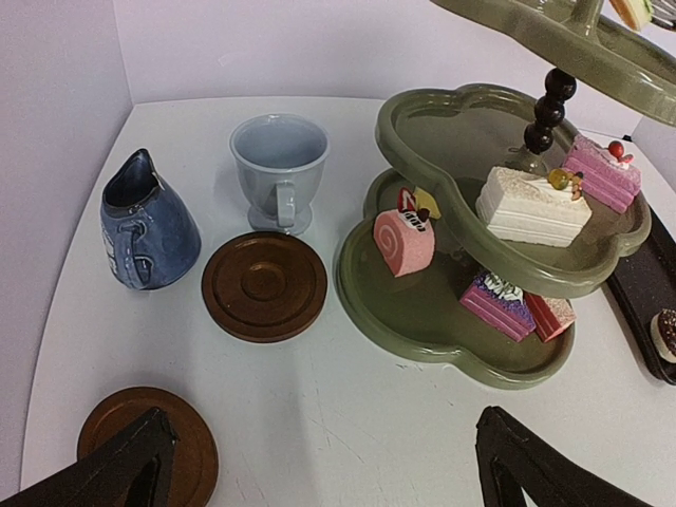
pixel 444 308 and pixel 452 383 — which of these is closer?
pixel 452 383

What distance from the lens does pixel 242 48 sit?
0.47m

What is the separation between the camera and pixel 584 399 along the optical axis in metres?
0.27

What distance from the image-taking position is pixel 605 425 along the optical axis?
0.25 meters

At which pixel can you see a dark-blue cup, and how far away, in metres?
(149, 226), 0.258 metres

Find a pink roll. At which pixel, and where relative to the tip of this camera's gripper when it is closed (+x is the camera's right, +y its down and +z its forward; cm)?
(404, 242), offset (6.6, -5.7, 21.5)

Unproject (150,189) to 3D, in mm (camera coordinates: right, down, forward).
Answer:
(-151, -49, 277)

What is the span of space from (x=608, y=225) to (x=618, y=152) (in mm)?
58

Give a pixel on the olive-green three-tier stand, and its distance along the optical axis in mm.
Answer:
(443, 318), 304 mm

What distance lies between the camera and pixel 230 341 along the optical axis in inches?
10.91

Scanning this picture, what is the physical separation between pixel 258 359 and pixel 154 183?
16.7 centimetres

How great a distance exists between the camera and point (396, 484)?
21.9 cm

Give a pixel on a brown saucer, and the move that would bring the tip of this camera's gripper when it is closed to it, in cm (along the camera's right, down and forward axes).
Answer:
(192, 456), offset (-9.5, 9.4, 11.7)

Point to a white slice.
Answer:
(532, 206)

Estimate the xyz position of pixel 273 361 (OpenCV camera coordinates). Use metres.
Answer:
(-0.044, 0.090, 0.271)

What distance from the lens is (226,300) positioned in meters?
0.29

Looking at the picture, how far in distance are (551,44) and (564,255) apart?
0.13m

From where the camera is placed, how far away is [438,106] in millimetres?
294

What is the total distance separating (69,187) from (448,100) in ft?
1.32

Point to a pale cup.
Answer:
(280, 169)

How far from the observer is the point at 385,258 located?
1.114 feet

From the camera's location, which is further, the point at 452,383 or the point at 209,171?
the point at 209,171

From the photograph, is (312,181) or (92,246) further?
(92,246)
